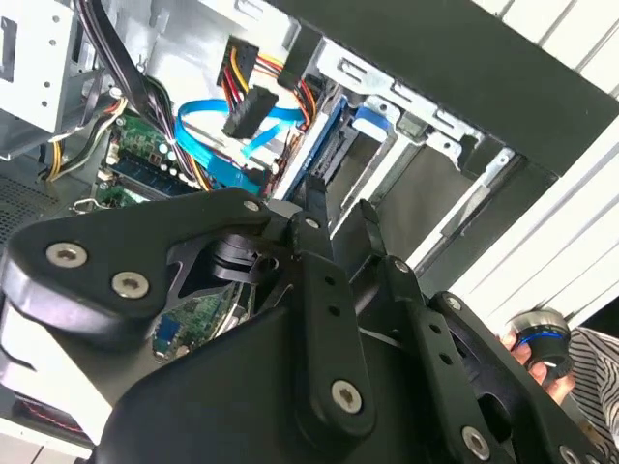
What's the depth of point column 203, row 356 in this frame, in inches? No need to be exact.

3 in

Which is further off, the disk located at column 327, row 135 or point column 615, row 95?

point column 615, row 95

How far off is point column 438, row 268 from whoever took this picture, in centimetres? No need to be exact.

20 cm

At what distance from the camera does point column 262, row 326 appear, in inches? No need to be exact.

3 in

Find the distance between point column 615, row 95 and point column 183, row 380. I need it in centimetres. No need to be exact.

39 cm

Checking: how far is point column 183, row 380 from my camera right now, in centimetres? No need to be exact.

6 cm

